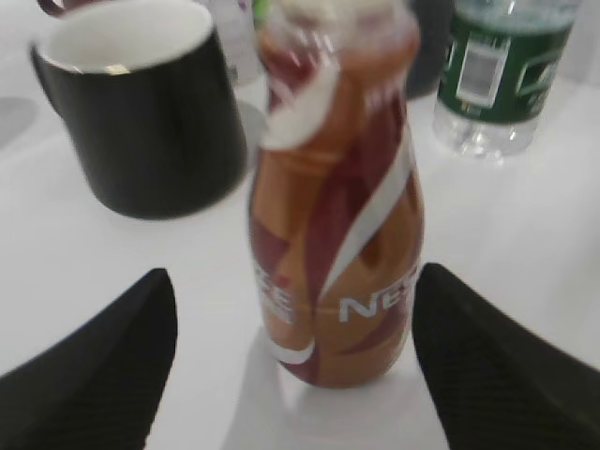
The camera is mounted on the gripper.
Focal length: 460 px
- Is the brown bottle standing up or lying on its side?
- The brown bottle is standing upright.
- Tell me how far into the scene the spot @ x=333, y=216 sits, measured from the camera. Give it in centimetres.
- 11.2 centimeters
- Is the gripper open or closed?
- It is open.
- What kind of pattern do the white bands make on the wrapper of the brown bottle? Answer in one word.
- Swirls
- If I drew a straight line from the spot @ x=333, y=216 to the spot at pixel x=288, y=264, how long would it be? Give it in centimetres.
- 2.1 centimeters
